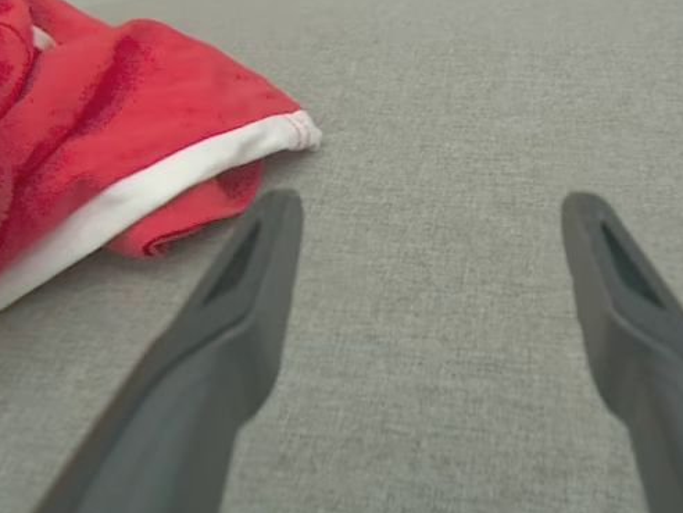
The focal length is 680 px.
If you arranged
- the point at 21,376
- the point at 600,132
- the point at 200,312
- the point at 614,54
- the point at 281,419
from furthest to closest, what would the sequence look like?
the point at 614,54
the point at 600,132
the point at 21,376
the point at 281,419
the point at 200,312

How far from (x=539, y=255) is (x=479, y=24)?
0.173 meters

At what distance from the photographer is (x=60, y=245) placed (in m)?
0.224

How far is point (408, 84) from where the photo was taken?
301mm

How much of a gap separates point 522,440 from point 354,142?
0.142 meters

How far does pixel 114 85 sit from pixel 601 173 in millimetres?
178

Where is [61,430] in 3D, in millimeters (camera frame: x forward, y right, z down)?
(205, -74, 46)

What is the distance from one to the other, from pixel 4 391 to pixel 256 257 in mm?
156

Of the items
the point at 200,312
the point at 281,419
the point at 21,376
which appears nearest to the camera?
the point at 200,312

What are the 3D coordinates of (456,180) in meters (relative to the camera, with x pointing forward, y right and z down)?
(0.246, 0.042, -0.028)

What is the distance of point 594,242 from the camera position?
8.9 cm

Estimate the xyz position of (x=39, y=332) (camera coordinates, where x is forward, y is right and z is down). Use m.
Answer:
(0.232, -0.092, 0.023)

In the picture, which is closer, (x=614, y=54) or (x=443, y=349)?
(x=443, y=349)

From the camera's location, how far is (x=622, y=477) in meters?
0.162

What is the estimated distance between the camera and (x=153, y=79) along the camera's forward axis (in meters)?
0.258

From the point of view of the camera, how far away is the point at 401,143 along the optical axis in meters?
0.268

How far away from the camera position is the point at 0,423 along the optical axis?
211 mm

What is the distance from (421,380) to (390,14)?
0.239 meters

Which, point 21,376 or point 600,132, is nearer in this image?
point 21,376

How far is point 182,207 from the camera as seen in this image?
229 mm

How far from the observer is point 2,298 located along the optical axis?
23.1 cm

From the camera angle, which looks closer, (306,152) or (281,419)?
(281,419)

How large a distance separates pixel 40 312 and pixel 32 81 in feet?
0.254
